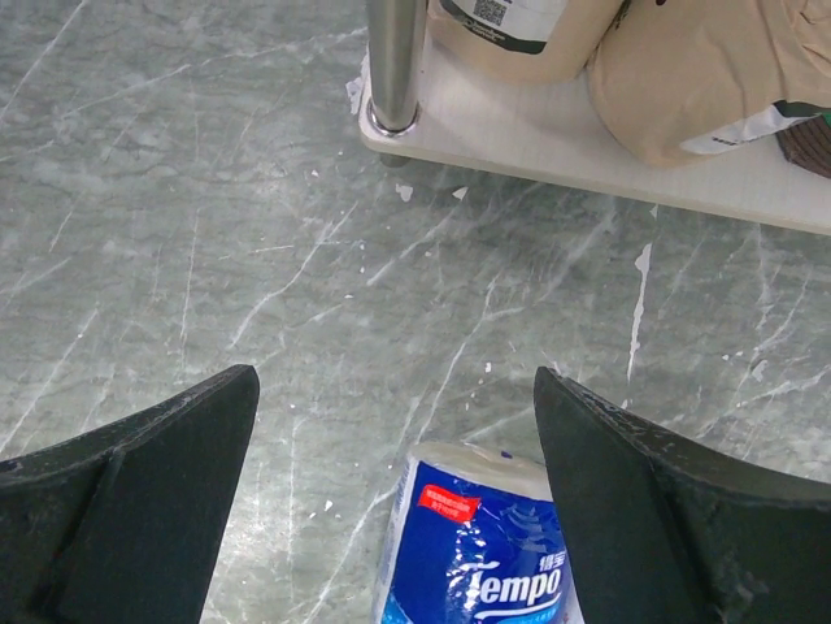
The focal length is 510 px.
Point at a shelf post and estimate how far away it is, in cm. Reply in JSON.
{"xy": [396, 20], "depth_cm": 18.8}
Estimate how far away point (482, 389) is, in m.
0.35
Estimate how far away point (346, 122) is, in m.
0.35
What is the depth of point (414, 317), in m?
0.35
